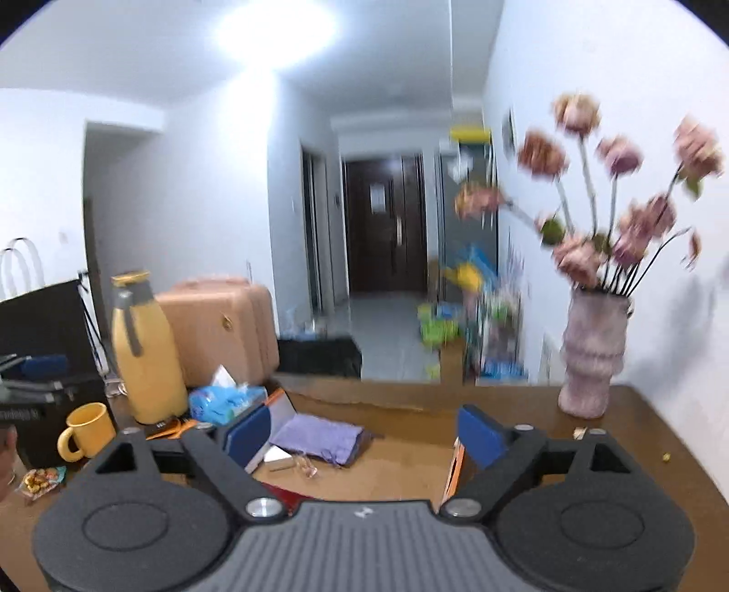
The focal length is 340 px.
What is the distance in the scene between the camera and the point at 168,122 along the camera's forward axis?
262.2 cm

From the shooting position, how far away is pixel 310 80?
107.26 inches

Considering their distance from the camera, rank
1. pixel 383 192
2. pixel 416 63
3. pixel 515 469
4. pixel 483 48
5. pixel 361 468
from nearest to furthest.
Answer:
pixel 515 469 → pixel 361 468 → pixel 483 48 → pixel 416 63 → pixel 383 192

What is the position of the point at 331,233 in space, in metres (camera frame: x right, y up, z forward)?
(-0.453, 1.247, 4.293)

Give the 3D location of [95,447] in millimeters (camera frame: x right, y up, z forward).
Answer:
(-502, -221, 451)

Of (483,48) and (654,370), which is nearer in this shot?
(654,370)

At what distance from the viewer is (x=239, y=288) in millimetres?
673

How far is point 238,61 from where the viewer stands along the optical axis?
6.791 ft

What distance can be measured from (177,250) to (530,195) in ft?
10.294

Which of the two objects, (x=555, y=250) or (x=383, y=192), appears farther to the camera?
(x=383, y=192)

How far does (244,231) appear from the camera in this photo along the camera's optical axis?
2791 millimetres

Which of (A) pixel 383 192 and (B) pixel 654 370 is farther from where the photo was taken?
(A) pixel 383 192

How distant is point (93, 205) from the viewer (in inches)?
122.30

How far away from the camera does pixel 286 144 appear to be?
2.892m

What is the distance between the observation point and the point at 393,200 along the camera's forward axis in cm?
448.3

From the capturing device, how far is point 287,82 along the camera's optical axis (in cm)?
270.3

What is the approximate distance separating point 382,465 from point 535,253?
1.570 meters

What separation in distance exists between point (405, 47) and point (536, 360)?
2653 mm

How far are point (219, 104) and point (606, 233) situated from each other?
336.4cm

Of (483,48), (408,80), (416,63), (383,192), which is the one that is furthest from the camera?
(383,192)

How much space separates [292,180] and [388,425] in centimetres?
317.0

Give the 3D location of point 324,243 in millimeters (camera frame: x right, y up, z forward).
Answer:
(-511, 1048, 4069)

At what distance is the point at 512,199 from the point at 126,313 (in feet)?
7.579
